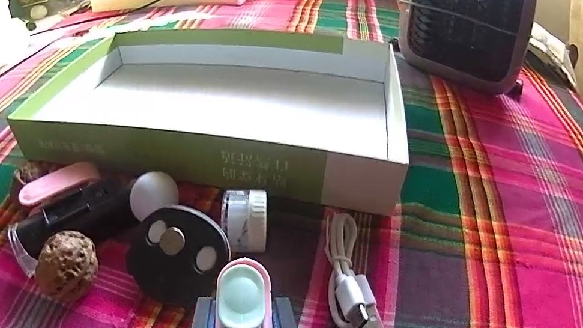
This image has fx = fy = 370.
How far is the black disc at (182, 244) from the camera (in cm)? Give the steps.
Real size ≈ 4.1 cm
Edges: (155, 300), (199, 212)
Apparent size = sqrt((199 - 155)^2 + (300 - 212)^2) = 98 px
Distance from the camera = focal length * real size / apparent size = 370 * 4.1 / 98 = 15.5 cm
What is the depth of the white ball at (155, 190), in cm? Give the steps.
Real size ≈ 2.4 cm
Edges: (130, 203), (174, 182)
Apparent size = sqrt((174 - 130)^2 + (203 - 182)^2) = 49 px
Distance from the camera = focal length * real size / apparent size = 370 * 2.4 / 49 = 18.1 cm
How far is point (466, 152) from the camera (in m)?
0.209
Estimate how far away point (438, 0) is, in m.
0.232
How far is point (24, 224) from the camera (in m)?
0.161
